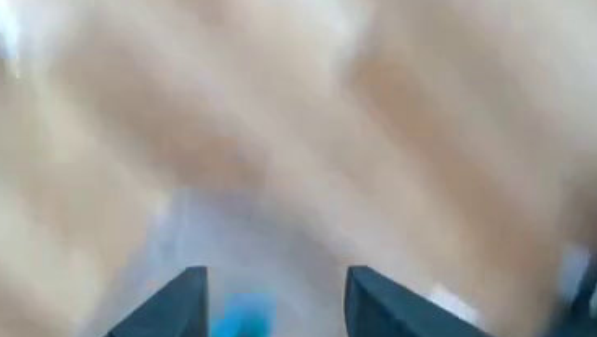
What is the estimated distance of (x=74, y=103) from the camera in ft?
0.800

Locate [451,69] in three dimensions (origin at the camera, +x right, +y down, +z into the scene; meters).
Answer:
(0.082, -0.053, 0.301)

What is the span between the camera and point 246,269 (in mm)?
277

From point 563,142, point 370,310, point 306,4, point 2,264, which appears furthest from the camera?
point 563,142

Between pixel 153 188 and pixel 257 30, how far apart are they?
0.312 ft

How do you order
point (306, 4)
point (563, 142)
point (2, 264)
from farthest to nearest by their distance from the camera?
point (563, 142) > point (306, 4) > point (2, 264)

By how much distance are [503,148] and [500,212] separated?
0.037 m

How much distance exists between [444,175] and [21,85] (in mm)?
227

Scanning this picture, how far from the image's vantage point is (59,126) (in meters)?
0.243

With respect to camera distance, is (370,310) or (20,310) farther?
(20,310)

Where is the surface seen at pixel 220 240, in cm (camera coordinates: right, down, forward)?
(-4.1, 3.8, 27.1)

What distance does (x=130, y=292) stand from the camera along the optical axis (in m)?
0.260

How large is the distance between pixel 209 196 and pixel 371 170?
90mm

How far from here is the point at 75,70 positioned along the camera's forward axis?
0.243 m

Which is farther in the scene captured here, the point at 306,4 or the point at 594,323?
the point at 594,323

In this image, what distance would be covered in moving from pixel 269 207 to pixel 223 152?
0.125 feet

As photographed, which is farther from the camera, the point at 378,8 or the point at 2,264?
the point at 378,8

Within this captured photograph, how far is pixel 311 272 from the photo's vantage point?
0.289m

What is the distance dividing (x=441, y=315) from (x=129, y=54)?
211mm

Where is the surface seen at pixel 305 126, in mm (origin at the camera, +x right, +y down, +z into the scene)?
(2, -22, 279)

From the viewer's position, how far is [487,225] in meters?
0.318

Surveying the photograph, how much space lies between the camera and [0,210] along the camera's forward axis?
23.8 centimetres

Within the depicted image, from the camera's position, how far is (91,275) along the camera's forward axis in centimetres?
25.3
